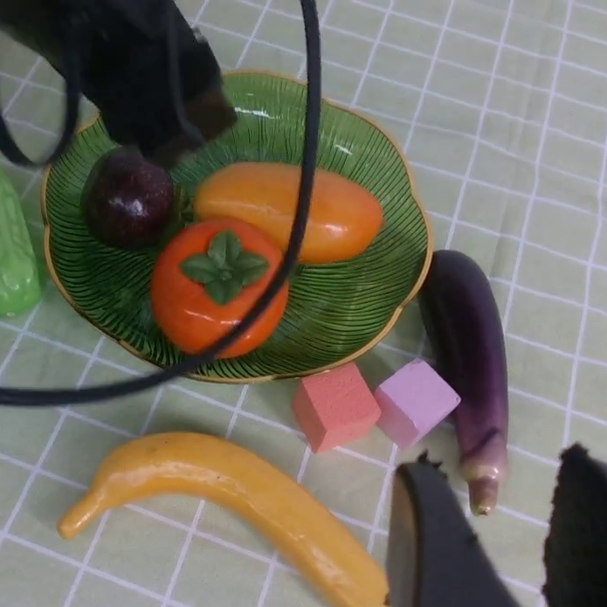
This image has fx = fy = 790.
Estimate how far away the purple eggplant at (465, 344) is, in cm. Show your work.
Real size ≈ 15.5 cm
Endpoints: (446, 250), (497, 491)
Apparent size = √((497 - 446)² + (491 - 250)²) = 246 px
Distance from the camera = focal length × real size / apparent size = 790 × 15.5 / 246 = 49.8 cm
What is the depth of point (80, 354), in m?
0.497
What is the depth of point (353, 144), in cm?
55.8
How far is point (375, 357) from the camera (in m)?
0.506
